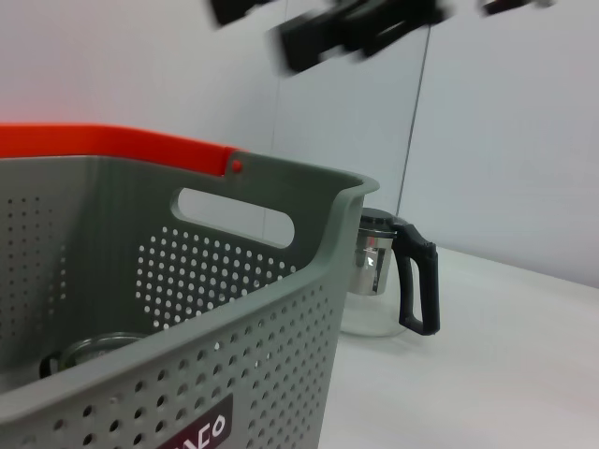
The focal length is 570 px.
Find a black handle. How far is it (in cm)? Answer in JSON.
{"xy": [410, 245], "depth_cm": 55.6}
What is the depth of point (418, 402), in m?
0.483
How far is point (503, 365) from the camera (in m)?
0.570
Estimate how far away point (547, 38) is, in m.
0.843
